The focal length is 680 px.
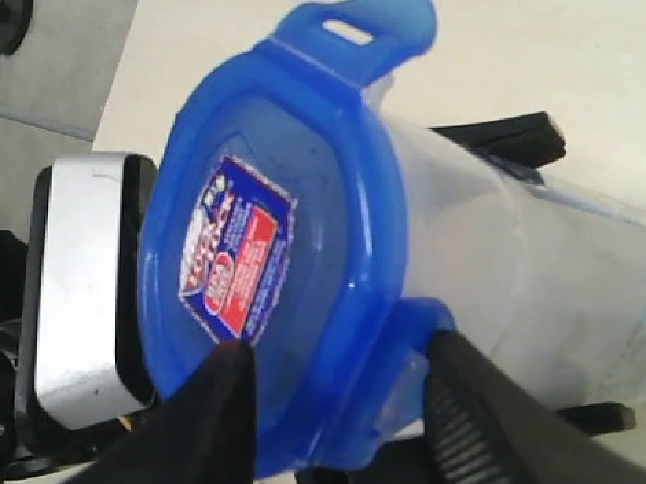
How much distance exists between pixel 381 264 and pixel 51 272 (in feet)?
0.377

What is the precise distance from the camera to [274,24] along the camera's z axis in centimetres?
44.2

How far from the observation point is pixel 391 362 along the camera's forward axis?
0.112 m

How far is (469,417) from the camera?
9.2 cm

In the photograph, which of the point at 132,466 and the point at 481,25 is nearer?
the point at 132,466

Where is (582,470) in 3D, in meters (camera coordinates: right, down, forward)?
(0.027, 0.024, 0.072)

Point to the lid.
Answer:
(286,172)

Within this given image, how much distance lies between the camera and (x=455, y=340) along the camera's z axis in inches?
4.38

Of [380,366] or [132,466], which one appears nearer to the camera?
[132,466]

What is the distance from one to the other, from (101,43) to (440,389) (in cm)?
239.2

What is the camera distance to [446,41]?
0.344 metres

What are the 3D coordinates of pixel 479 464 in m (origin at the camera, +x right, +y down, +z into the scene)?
(0.020, 0.029, 0.089)

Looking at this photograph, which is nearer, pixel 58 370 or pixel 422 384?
pixel 422 384

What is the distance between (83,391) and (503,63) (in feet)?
0.785

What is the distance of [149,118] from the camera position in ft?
1.731

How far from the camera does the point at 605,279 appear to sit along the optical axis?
0.575ft

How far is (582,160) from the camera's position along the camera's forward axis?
288 millimetres
